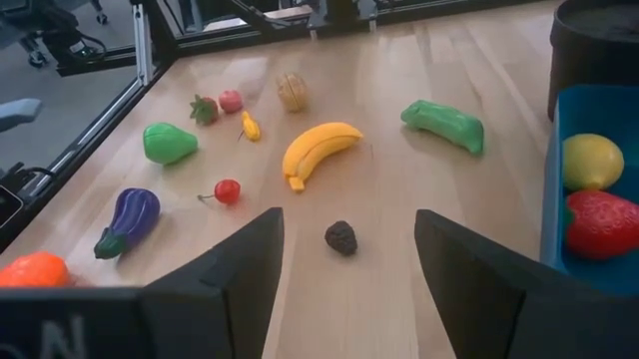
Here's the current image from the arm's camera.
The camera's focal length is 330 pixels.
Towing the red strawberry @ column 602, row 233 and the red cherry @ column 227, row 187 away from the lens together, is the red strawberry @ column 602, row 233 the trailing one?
yes
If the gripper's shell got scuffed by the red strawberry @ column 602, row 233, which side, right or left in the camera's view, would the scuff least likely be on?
left
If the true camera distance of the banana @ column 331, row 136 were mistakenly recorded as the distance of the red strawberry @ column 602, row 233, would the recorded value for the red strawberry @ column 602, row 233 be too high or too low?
too high
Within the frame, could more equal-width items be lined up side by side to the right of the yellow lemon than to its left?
no
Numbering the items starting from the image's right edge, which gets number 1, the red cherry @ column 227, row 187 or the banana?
the banana
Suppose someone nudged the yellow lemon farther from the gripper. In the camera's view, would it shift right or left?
right
